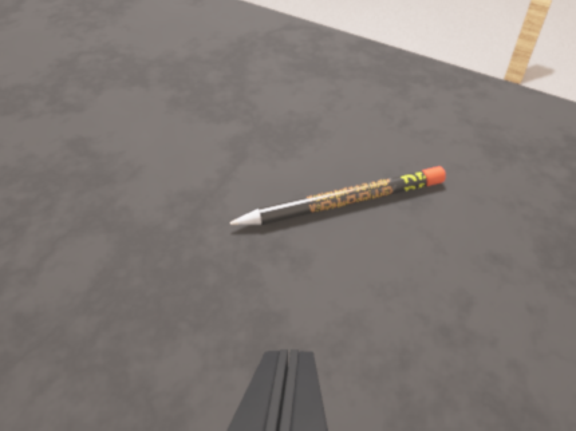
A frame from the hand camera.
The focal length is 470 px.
Q: Aligning with the pen. Lateral correction? Vertical correction, in cm?
A: right: 2.0, then up: 1.1
Q: For the spot at pixel column 54, row 427, what's the left/right correction for the gripper, in cm?
A: left: 11.1
Q: how far left or right do the fingers have to go to be in line with the spot at pixel column 324, row 317
In cm, please.
A: right: 1.0
